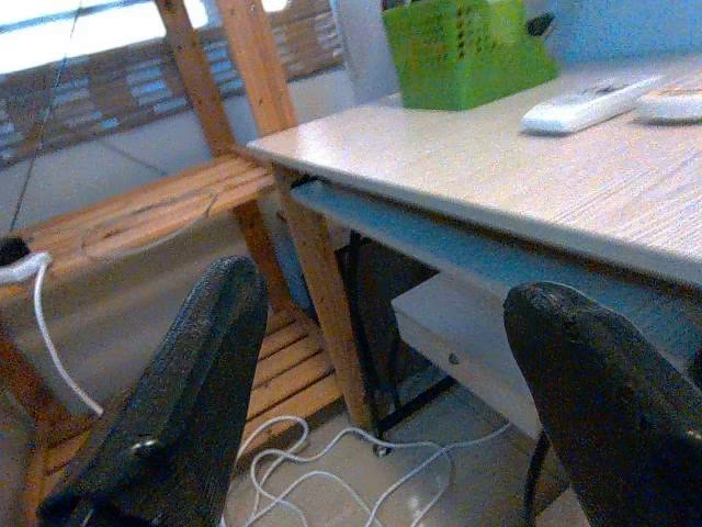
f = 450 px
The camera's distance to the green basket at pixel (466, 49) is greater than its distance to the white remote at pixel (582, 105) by 14 cm.
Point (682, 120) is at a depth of 30 cm.
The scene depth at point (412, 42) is 53 cm.
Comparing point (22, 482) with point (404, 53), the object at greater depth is point (22, 482).
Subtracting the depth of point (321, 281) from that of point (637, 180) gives -55 cm.
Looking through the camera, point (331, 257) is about 78 cm away.
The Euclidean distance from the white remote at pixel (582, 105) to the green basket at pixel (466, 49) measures 19 cm.
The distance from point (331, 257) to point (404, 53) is 35 cm.
